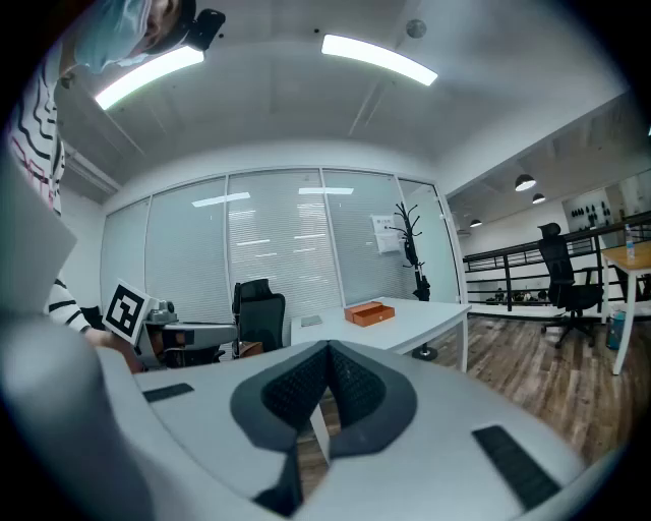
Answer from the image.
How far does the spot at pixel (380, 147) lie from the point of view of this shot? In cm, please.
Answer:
204.0 cm.
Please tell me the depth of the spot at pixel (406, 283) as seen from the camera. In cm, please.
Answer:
179.2 cm.
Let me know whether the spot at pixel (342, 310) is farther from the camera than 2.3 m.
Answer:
No.
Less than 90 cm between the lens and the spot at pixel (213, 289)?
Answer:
No.
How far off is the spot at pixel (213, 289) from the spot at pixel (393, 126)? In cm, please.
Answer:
366.9 cm.
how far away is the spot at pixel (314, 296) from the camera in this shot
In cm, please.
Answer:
150.4 cm.
